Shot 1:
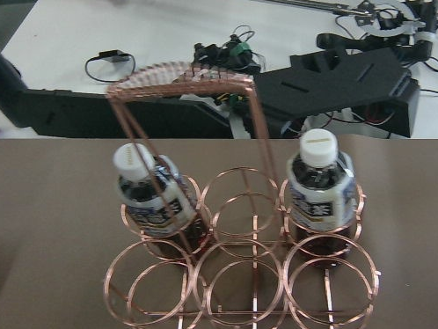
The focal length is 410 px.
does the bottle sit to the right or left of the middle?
left
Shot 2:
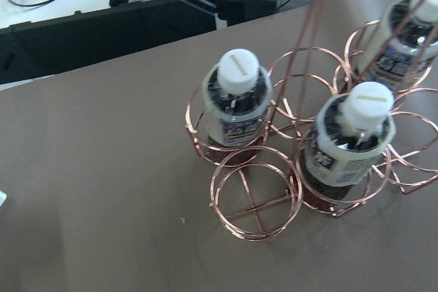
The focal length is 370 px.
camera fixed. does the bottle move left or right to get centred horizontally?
left
